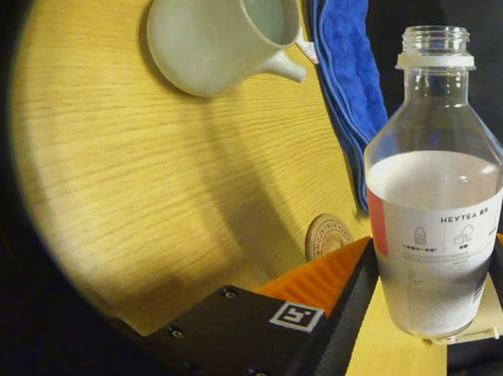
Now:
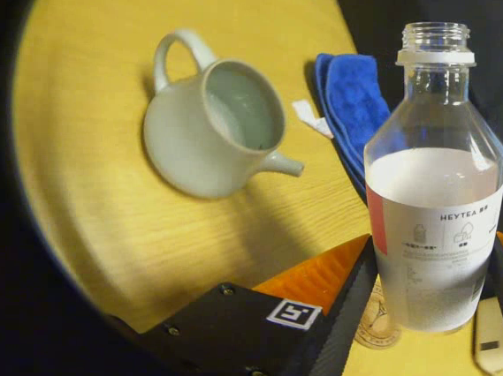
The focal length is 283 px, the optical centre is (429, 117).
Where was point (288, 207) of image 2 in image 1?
[265, 124]
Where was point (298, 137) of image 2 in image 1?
[291, 53]
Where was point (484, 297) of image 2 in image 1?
hidden
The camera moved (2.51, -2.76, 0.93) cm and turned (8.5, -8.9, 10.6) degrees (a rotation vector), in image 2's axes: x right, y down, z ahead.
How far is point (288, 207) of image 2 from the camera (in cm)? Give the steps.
In image 1: (265, 124)
Lens distortion: too large to triangulate
Estimated depth ≈ 19.0 cm
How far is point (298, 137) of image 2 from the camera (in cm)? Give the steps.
In image 1: (291, 53)
Lens distortion: too large to triangulate
Estimated depth ≈ 25.5 cm
